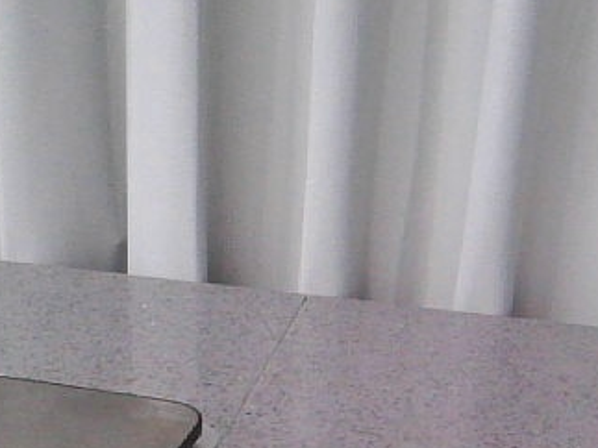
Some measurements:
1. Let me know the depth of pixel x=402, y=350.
651 mm
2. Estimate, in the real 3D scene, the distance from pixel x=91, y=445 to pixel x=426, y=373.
254 mm
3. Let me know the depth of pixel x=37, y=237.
799 mm
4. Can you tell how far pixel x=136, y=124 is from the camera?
756 mm
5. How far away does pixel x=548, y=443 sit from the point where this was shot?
526 mm
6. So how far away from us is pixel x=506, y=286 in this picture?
726 mm
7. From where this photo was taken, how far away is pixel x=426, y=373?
614 mm
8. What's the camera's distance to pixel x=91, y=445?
440 mm
